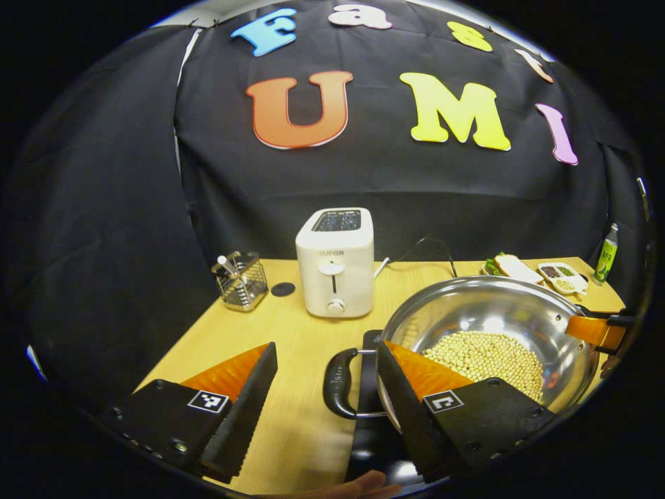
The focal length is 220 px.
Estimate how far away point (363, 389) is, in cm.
19.6
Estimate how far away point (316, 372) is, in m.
0.245
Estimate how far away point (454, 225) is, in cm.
58.7
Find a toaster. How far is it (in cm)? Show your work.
Position in the image: (336, 236)
Edge pixels: (299, 264), (373, 261)
Span in the image = sqrt((373 - 299)^2 + (264 - 261)^2) = 74 px
Physical span ≈ 10.9 cm
Distance from the camera = focal length * physical span / span in the image = 220 * 10.9 / 74 = 32.4 cm
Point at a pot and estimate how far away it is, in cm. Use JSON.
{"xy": [490, 303], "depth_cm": 22.8}
